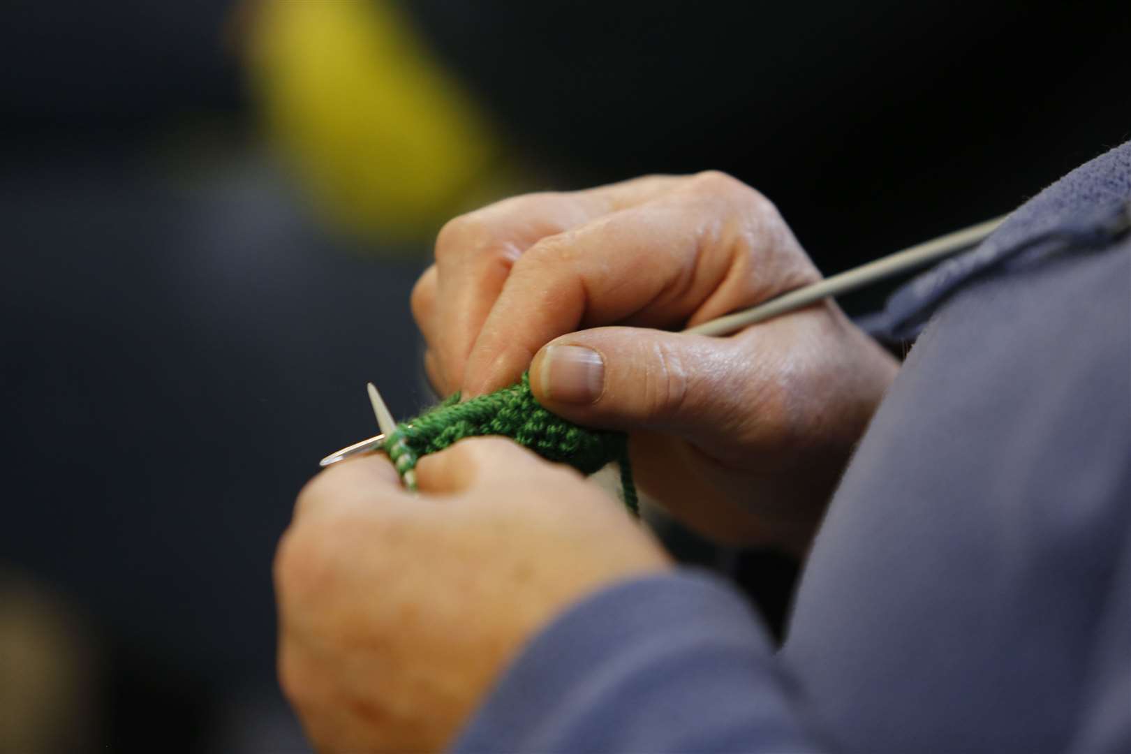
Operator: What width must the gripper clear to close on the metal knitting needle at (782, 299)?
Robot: ~0.4 centimetres
